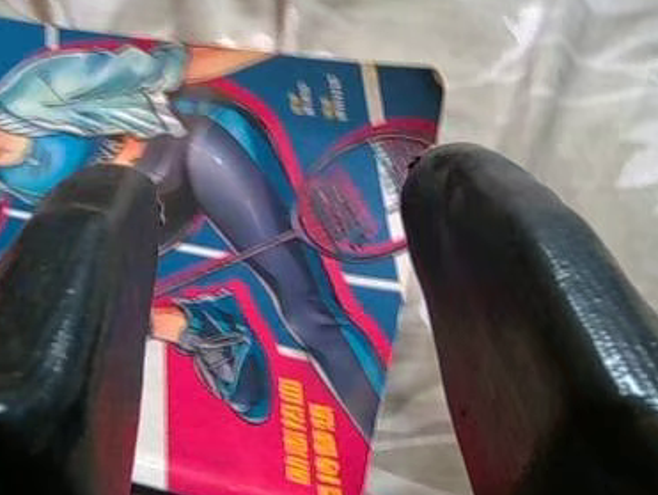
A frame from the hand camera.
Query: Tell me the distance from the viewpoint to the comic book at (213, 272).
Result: I'd say 21.9cm.
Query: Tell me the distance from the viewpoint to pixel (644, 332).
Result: I'd say 6.3cm.
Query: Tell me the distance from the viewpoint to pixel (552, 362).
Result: I'd say 6.3cm.
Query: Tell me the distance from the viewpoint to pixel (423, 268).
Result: I'd say 10.7cm.
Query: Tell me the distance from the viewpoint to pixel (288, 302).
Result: I'd say 21.4cm.
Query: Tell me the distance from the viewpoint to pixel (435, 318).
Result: I'd say 10.3cm.
